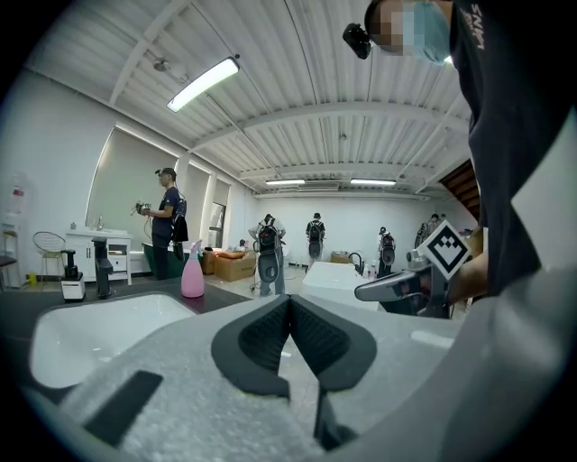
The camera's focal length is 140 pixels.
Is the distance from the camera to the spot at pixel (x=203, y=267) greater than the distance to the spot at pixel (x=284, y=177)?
no
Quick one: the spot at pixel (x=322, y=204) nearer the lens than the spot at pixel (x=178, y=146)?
no
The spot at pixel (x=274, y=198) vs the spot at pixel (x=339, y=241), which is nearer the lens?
spot at pixel (x=339, y=241)
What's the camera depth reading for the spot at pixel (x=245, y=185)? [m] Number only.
4.74
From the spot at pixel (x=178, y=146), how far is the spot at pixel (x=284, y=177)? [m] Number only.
3.03
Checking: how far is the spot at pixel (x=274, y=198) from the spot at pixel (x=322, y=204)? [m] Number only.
1.86
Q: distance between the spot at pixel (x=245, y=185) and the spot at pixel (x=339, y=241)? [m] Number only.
3.86
